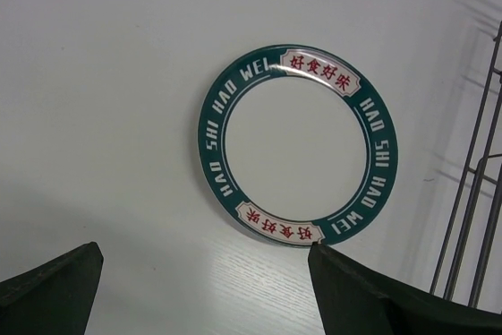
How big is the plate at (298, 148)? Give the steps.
True size ≈ 18.0 cm
Edge pixels: (297, 45), (297, 246)
Size in the image = 246 - 45 = 201 px
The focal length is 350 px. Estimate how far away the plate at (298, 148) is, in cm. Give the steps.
Depth = focal length · true size / size in the image = 350 · 18.0 / 201 = 31.3 cm
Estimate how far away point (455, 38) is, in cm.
36.3
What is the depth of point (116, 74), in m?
0.297
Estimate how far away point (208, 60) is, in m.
0.313
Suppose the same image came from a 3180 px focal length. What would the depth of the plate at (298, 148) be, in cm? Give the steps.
Depth = focal length · true size / size in the image = 3180 · 18.0 / 201 = 284.8 cm
